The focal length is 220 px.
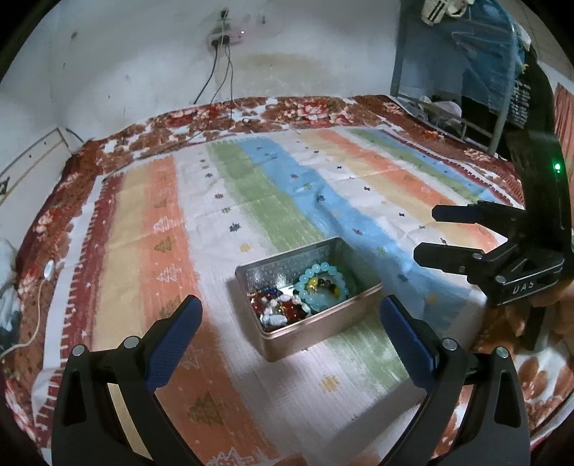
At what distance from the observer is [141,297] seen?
261 millimetres

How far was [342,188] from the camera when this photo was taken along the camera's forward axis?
0.509 meters

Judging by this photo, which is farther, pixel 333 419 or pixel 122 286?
pixel 122 286

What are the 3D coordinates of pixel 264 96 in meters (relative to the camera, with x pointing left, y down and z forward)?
(0.143, -0.771, 1.033)

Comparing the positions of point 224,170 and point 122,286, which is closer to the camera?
point 122,286

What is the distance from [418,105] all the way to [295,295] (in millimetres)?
1681

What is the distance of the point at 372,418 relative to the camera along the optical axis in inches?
6.52

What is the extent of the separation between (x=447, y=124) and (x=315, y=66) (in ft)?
3.133

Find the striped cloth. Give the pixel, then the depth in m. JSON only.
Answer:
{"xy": [250, 200], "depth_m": 0.458}

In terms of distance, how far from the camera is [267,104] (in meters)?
0.973

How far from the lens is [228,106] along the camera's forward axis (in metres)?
0.946

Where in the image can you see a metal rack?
[504,98]

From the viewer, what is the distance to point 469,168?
698 millimetres

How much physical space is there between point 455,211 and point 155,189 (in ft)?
2.008

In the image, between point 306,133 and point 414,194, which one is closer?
point 414,194

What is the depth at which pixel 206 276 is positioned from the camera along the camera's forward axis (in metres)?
0.302

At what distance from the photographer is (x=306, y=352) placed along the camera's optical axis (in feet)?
0.759

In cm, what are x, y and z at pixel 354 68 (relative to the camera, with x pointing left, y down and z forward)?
(-41.5, -109.5, 107.8)

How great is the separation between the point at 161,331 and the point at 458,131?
1.655 meters
